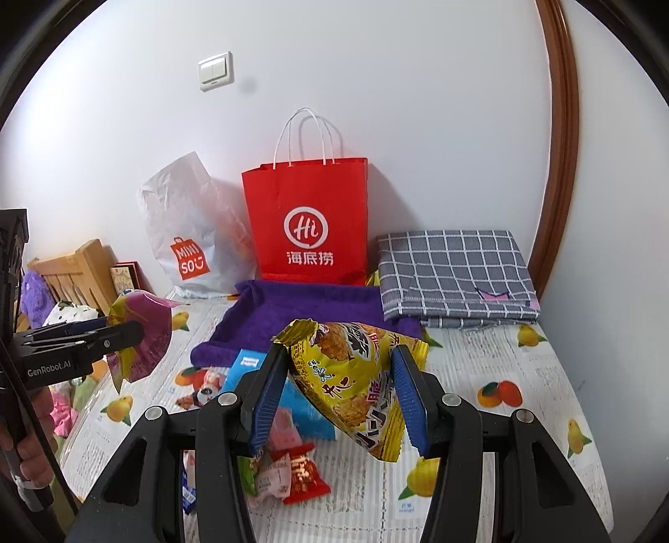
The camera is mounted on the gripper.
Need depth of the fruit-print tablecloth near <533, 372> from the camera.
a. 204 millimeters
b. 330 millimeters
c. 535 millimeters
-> b
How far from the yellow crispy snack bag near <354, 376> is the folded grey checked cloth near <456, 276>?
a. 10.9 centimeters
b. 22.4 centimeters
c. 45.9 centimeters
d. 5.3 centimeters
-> c
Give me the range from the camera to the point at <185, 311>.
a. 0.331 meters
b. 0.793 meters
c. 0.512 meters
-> c
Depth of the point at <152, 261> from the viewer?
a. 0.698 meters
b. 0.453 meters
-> a
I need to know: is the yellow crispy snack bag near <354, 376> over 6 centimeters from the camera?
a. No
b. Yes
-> b
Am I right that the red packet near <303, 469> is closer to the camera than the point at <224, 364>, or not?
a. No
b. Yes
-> b
